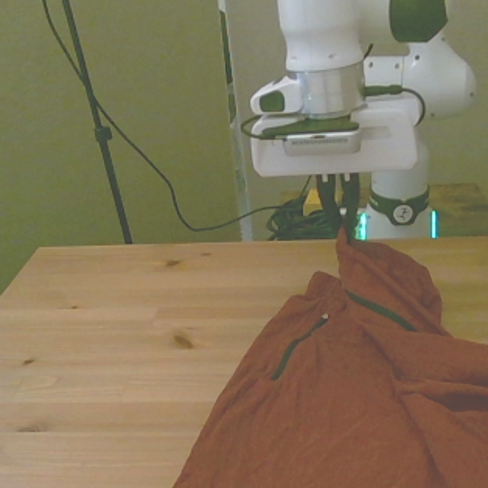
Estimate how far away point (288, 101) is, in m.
0.670
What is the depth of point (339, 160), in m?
0.712
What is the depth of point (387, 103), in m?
0.676
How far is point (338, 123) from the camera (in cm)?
67.9
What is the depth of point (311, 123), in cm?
68.6
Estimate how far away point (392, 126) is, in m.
0.677
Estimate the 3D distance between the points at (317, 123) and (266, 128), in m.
0.066
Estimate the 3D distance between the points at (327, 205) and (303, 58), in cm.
18.5
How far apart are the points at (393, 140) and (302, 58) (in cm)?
13.7
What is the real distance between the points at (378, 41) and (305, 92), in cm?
12.7
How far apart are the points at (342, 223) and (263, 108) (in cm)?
17.4
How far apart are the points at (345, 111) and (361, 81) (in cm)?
3.7
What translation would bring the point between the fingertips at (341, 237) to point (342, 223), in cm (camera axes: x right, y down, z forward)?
0.1, -1.6, -2.4
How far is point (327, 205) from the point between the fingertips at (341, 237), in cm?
5.2
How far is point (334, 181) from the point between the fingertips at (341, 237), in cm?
8.3
